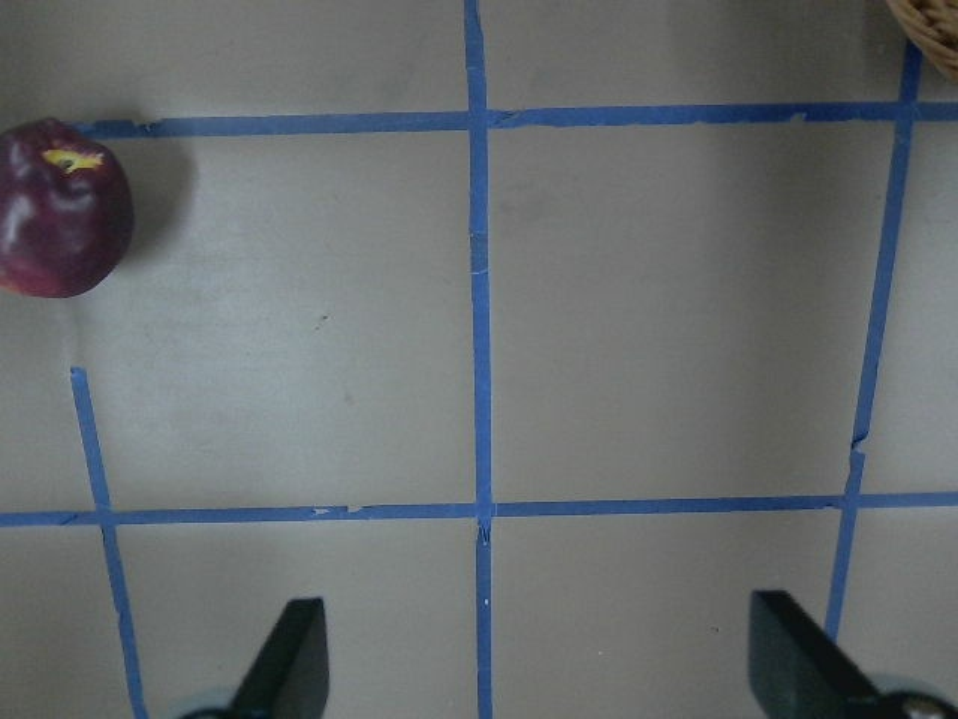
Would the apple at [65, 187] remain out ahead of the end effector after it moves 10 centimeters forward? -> Yes
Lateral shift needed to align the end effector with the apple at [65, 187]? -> Left: 21.7 centimeters
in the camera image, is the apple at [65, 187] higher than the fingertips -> Yes
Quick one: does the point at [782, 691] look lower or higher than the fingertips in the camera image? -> Lower
